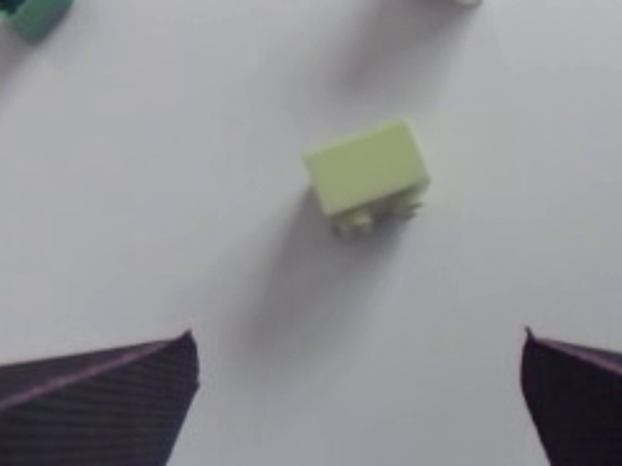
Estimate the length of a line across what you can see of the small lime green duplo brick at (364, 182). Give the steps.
Physical size ~ 3.1 cm
Edge pixels: (317, 200), (422, 161)
Size in the image = sqrt((422 - 317)**2 + (200 - 161)**2) = 112 px
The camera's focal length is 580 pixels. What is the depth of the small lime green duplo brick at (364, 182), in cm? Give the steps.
Distance = focal length * physical size / size in the image = 580 * 3.1 / 112 = 16.1 cm
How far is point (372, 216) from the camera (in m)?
0.175
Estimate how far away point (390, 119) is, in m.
0.195
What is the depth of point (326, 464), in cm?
17.3
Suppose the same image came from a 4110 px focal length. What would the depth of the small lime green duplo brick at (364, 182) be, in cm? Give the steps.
Distance = focal length * physical size / size in the image = 4110 * 3.1 / 112 = 113.8 cm
